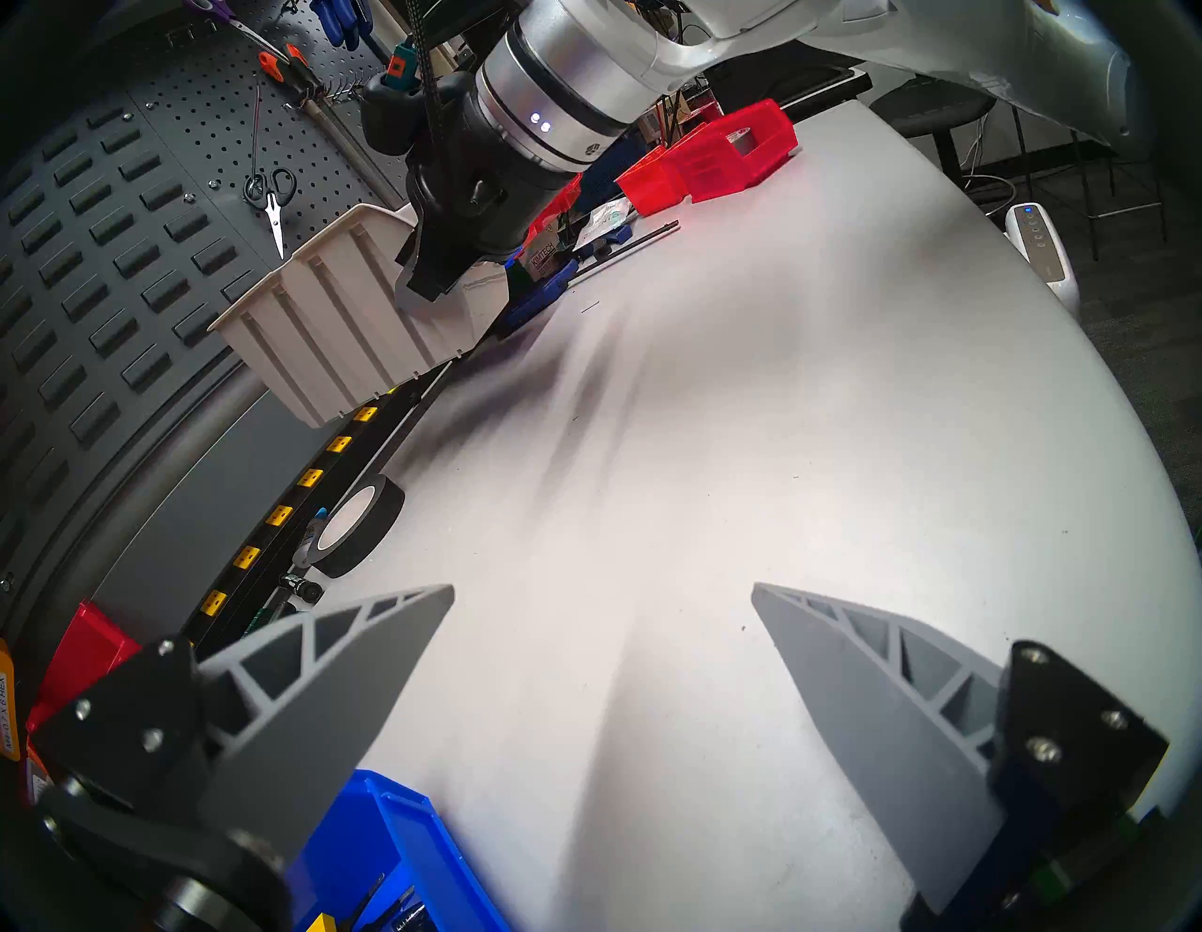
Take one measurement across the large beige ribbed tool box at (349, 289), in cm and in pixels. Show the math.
Real size ≈ 12.6 cm
Opposite edges: (308, 241), (420, 374)
Size in the image = √((420 - 308)² + (374 - 241)²) = 174 px
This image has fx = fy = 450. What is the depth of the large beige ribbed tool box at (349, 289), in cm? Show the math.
Distance from the camera = focal length × real size / size in the image = 450 × 12.6 / 174 = 32.6 cm
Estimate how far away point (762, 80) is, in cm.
80.9
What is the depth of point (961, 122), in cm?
110.9
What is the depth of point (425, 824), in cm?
15.2
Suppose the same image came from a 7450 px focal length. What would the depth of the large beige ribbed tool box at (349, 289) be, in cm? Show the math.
Distance from the camera = focal length × real size / size in the image = 7450 × 12.6 / 174 = 539.5 cm
